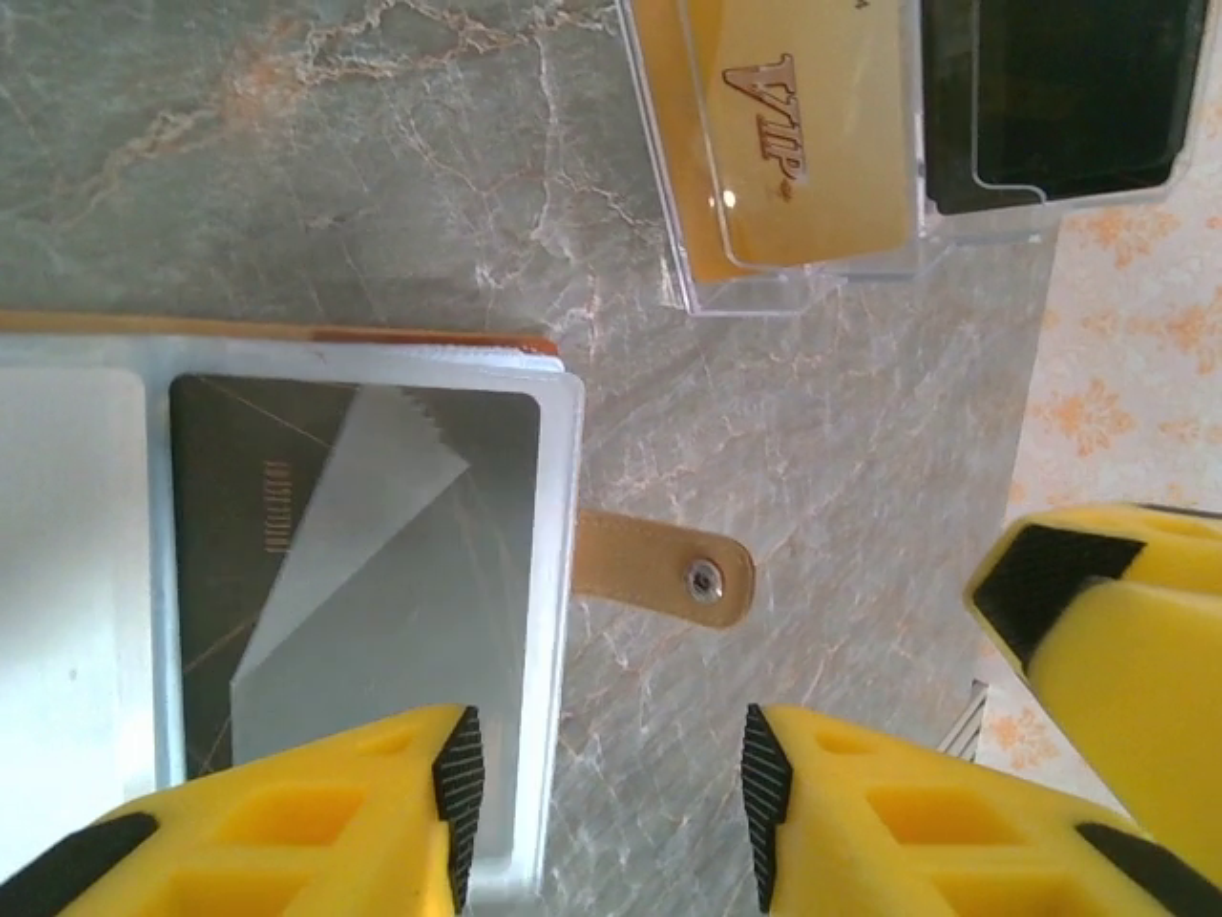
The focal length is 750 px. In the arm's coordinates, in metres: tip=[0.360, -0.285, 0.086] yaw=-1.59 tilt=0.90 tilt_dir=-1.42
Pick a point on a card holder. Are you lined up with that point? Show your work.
Card holder: at (365, 554)
Where the gripper would land if lowered straight down: (380, 614)
Gap right in the picture ≈ 0.000 m
Gap up in the picture ≈ 0.011 m
Picture right, in the arm's axes = (cos(yaw), sin(yaw)) = (cos(-1.59), sin(-1.59)) = (-0.019, -1.000)
Picture up, in the arm's axes = (-sin(yaw), cos(yaw)) = (1.000, -0.019)
Move = gap right * picture right + gap up * picture up = 0.000 * (-0.019, -1.000) + 0.011 * (1.000, -0.019) = (0.011, 0.000) m
New position = tip + move = (0.360, -0.285) + (0.011, 0.000) = (0.371, -0.285) m
Length of the move = sqrt(0.011^2 + 0.000^2) = 0.011 m
Lined up (within 0.02 m)? 0.011 < 0.02, so yes
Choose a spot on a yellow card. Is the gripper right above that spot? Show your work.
Yellow card: at (810, 115)
Where the gripper would land if lowered straight down: (380, 614)
Gap right in the picture ≈ 0.117 m
Gap up in the picture ≈ 0.083 m
Picture right, in the arm's axes = (cos(yaw), sin(yaw)) = (cos(-1.59), sin(-1.59)) = (-0.019, -1.000)
Picture up, in the arm's axes = (-sin(yaw), cos(yaw)) = (1.000, -0.019)
Move = gap right * picture right + gap up * picture up = 0.117 * (-0.019, -1.000) + 0.083 * (1.000, -0.019) = (0.081, -0.119) m
New position = tip + move = (0.360, -0.285) + (0.081, -0.119) = (0.441, -0.404) m
Length of the move = sqrt(0.081^2 + (-0.119)^2) = 0.144 m
Lined up (within 0.02 m)? 0.144 >= 0.02, so no
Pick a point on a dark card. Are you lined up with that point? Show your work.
Dark card: at (1070, 77)
Where the gripper would land if lowered straight down: (380, 614)
Gap right in the picture ≈ 0.162 m
Gap up in the picture ≈ 0.091 m
Picture right, in the arm's axes = (cos(yaw), sin(yaw)) = (cos(-1.59), sin(-1.59)) = (-0.019, -1.000)
Picture up, in the arm's axes = (-sin(yaw), cos(yaw)) = (1.000, -0.019)
Move = gap right * picture right + gap up * picture up = 0.162 * (-0.019, -1.000) + 0.091 * (1.000, -0.019) = (0.088, -0.164) m
New position = tip + move = (0.360, -0.285) + (0.088, -0.164) = (0.448, -0.449) m
Length of the move = sqrt(0.088^2 + (-0.164)^2) = 0.186 m
Lined up (within 0.02 m)? 0.186 >= 0.02, so no
